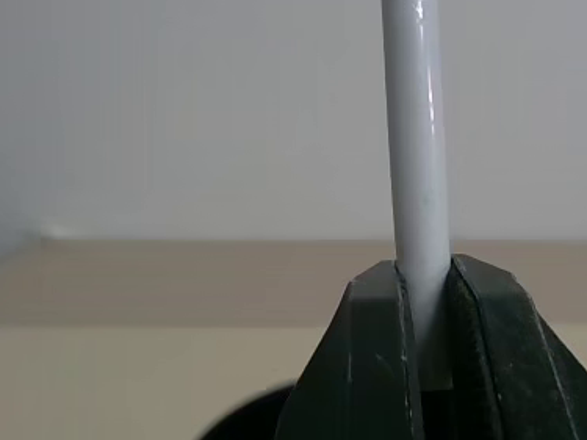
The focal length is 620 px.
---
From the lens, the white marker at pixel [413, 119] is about 9.2 centimetres away.
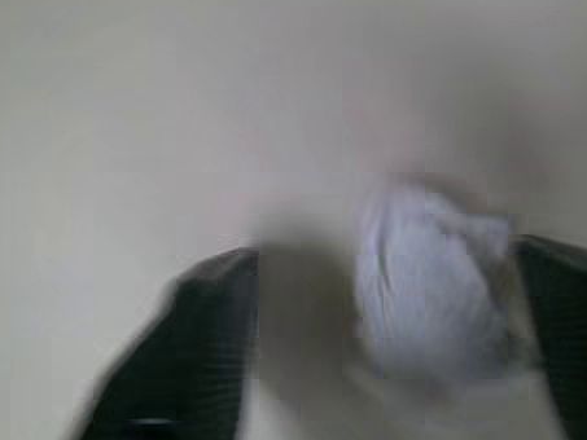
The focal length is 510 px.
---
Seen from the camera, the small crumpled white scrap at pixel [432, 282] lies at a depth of 9.2 centimetres.
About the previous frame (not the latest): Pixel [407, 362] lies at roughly 6.7 centimetres from the camera.
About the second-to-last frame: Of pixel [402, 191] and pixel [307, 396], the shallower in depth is pixel [307, 396].
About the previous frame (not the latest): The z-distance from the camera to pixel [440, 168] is 9.2 centimetres.
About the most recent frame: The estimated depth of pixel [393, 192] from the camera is 11.1 centimetres.
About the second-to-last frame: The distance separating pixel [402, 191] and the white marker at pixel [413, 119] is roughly 1.1 centimetres.
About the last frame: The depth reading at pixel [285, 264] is 11.0 centimetres.
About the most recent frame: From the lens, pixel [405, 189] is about 11.0 centimetres away.
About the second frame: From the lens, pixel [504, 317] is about 8.9 centimetres away.
